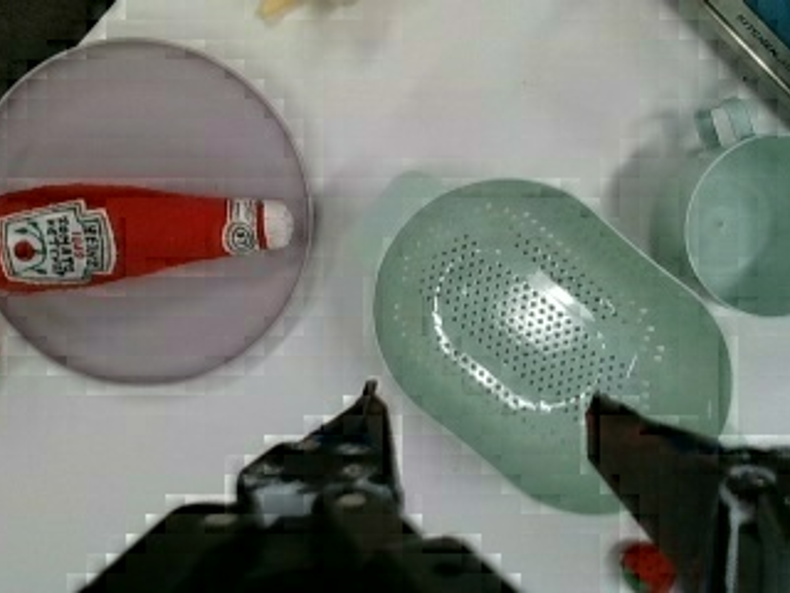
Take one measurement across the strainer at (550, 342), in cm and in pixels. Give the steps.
Physical span ≈ 17.4 cm
Opposite edges: (469, 443), (629, 245)
Apparent span = √((629 - 469)² + (443 - 245)²) = 255 px
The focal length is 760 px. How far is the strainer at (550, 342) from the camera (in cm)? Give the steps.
Distance from the camera = focal length × physical span / apparent span = 760 × 17.4 / 255 = 51.9 cm
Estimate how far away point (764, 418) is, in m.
0.577
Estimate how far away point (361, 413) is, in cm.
15.0
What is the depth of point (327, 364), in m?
0.575
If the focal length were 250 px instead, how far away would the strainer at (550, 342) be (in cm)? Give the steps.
Distance from the camera = focal length × physical span / apparent span = 250 × 17.4 / 255 = 17.1 cm
